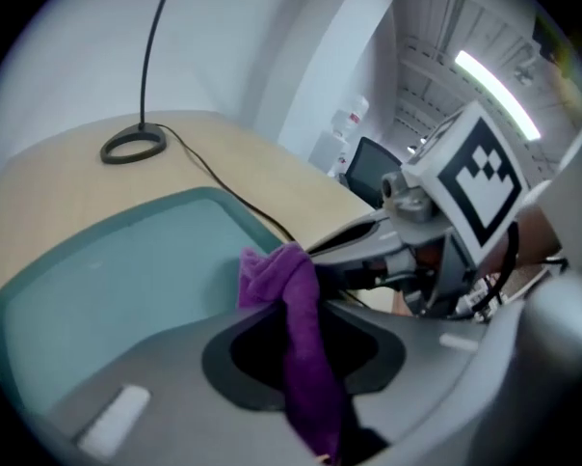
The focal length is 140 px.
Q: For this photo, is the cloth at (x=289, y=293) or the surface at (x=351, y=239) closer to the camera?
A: the cloth at (x=289, y=293)
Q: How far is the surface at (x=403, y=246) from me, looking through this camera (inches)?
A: 2.9 in
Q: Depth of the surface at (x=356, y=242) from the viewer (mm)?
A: 106 mm
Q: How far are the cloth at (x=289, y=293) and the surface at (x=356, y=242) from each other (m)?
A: 0.064 m
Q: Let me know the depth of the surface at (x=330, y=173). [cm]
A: 133.0 cm
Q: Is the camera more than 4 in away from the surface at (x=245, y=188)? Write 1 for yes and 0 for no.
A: 1
